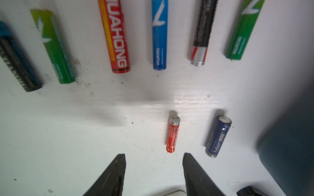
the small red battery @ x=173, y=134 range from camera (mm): 111
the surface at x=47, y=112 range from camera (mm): 101
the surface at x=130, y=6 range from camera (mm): 70
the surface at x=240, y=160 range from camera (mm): 154
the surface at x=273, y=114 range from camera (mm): 118
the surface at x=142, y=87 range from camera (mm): 95
